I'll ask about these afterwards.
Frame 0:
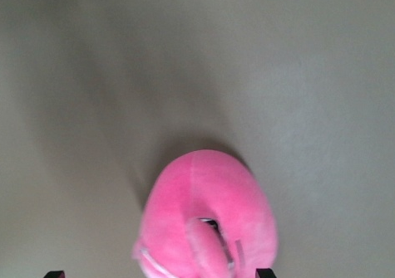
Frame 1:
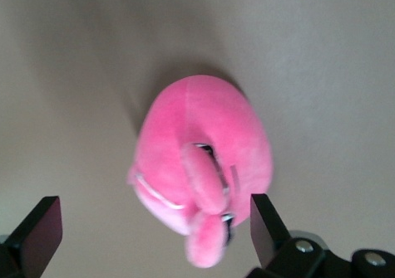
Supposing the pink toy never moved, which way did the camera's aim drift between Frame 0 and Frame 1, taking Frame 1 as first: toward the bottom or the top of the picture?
the top
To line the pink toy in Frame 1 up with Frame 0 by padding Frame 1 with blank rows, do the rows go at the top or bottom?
top
